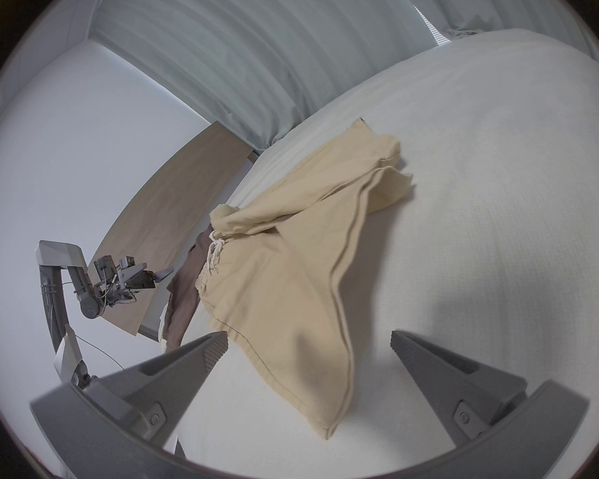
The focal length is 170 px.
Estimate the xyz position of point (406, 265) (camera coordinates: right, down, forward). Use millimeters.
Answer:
(72, 18, 106)

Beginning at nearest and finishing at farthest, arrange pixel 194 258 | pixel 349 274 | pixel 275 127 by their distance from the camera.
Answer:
pixel 349 274 < pixel 194 258 < pixel 275 127

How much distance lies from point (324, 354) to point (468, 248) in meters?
0.120

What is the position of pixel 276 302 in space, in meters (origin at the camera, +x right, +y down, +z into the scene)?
(-0.025, 0.067, 0.180)

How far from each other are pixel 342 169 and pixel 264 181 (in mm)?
468

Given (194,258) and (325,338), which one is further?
(194,258)

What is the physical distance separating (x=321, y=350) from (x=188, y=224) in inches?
42.39

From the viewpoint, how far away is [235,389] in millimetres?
149

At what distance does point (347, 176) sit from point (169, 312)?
63.9 cm

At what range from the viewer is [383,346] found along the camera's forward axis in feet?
0.289

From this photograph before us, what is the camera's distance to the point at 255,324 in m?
0.185

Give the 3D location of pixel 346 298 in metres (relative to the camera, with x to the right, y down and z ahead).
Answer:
(0.036, 0.046, 0.127)

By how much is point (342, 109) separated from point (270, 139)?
87.2 cm

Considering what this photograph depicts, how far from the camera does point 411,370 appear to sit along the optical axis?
61mm

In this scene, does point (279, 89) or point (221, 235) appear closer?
point (221, 235)

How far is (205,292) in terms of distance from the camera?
1.206 ft

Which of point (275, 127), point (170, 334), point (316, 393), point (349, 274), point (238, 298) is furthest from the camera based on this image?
point (275, 127)

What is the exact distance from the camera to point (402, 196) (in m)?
0.133

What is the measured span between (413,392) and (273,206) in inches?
8.45

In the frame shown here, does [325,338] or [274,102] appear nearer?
[325,338]

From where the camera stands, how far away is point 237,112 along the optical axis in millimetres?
1111

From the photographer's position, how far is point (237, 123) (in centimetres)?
119.3

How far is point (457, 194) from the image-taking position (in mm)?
99
